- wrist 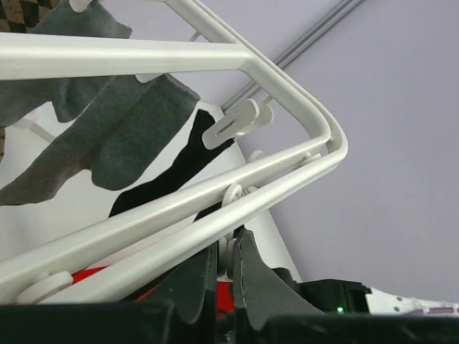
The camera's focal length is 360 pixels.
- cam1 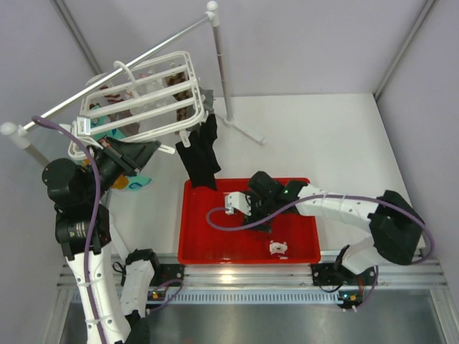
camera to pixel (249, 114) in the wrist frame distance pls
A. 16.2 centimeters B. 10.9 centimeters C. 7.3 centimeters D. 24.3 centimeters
D
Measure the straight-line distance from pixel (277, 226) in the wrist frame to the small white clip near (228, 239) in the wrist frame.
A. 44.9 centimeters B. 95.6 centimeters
B
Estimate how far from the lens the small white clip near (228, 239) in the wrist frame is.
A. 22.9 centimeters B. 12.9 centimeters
B
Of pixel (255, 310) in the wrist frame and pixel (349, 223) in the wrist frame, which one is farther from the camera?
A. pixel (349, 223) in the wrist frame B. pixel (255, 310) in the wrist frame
A
